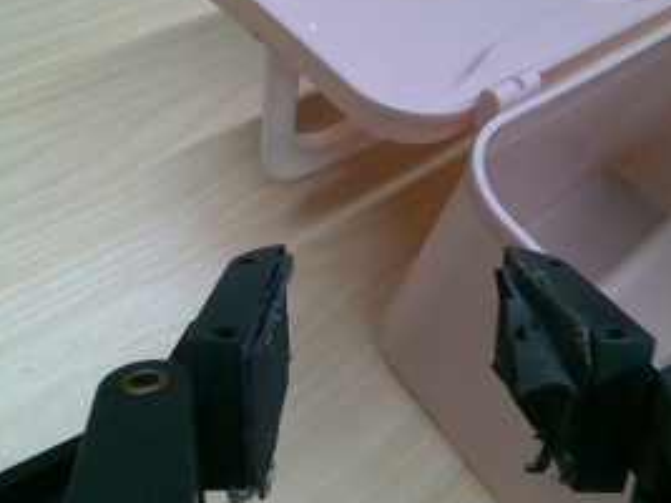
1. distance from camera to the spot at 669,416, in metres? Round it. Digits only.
0.07
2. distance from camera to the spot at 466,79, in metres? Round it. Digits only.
0.19
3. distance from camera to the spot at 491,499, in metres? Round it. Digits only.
0.22
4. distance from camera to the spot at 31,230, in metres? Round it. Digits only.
0.25
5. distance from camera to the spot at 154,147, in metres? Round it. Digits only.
0.29
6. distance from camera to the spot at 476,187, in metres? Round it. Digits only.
0.14
